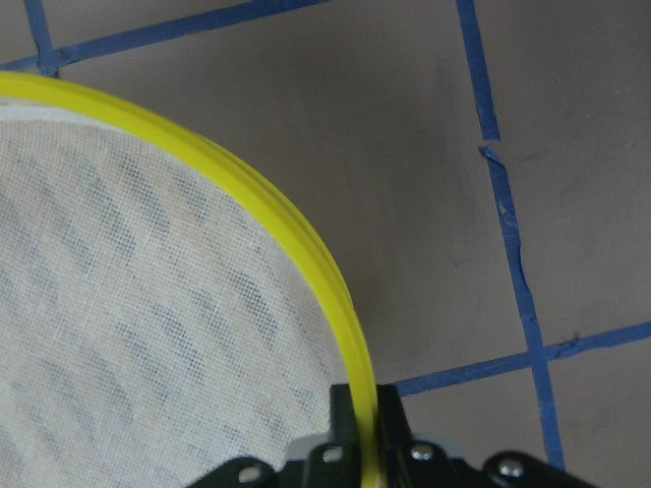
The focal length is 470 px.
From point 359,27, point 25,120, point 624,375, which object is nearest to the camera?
point 25,120

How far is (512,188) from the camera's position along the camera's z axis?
278 mm

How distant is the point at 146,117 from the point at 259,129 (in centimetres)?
14.6

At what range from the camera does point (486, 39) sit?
27.0cm

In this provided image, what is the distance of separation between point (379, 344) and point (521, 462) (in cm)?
18.3

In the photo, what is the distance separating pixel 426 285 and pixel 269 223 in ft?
0.562

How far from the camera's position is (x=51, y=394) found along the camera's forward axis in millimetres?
187

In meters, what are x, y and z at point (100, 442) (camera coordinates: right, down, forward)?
(-0.091, 0.080, 0.189)

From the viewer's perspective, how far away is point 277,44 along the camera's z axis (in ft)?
0.882

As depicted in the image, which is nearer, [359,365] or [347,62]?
[359,365]

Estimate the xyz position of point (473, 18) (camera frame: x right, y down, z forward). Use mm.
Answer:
(83, -128, 268)

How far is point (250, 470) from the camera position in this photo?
10.5 cm

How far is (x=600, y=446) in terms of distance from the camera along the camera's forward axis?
294 millimetres

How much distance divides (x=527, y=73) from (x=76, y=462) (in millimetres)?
296

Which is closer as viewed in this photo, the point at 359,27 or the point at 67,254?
the point at 67,254

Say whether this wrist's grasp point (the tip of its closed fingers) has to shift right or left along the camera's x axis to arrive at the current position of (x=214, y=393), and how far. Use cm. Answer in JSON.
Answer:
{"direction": "left", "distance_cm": 5.5}

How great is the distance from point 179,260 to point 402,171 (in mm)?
150

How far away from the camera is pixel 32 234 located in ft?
0.570

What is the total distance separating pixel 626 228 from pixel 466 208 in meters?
0.097

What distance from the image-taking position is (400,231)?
0.919 feet

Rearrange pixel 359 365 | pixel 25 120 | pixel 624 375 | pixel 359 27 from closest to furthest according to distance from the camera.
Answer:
pixel 359 365, pixel 25 120, pixel 359 27, pixel 624 375

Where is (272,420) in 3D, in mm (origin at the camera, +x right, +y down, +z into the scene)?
(-21, 66, 178)

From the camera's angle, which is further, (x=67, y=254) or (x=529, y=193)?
(x=529, y=193)

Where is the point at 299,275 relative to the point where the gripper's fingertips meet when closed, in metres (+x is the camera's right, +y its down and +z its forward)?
(-0.021, -0.047, 0.004)

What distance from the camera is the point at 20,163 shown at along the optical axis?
166mm

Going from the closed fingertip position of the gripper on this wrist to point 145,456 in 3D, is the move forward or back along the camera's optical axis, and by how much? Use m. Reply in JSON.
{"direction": "forward", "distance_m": 0.027}

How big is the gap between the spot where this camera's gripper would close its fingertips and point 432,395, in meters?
0.145
